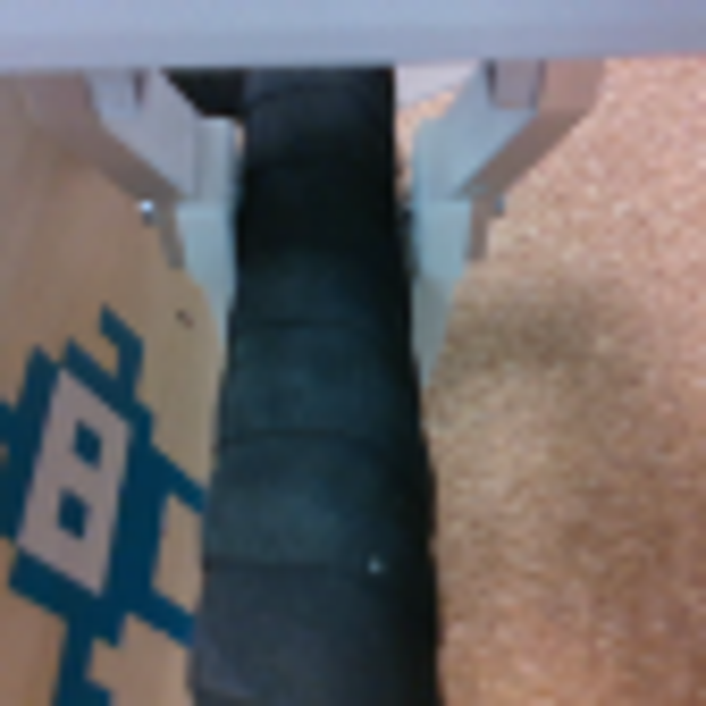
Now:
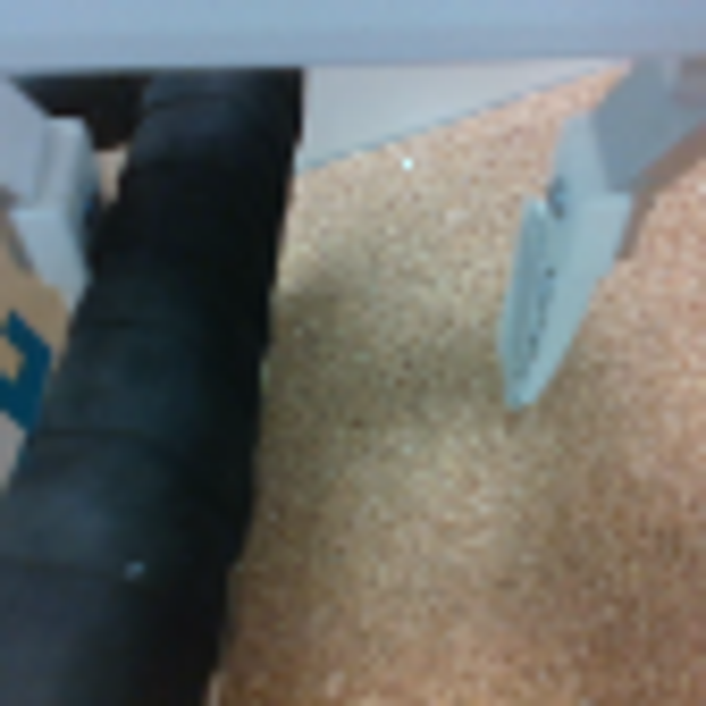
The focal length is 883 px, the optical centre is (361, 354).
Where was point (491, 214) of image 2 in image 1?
out of view
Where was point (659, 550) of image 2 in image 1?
out of view
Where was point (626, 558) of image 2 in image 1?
out of view
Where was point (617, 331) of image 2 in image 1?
out of view
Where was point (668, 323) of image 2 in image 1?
out of view
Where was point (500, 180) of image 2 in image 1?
out of view
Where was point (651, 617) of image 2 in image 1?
out of view
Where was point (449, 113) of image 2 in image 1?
out of view
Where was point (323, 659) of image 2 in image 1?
out of view
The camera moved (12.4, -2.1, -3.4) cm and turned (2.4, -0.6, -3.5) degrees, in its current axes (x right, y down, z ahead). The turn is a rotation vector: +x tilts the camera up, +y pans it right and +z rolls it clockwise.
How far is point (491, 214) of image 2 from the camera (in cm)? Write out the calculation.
In image 1: out of view, so can't triangulate
Estimated depth ~ 36.2 cm
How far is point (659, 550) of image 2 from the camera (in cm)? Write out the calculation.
In image 1: out of view, so can't triangulate
Estimated depth ~ 24.8 cm
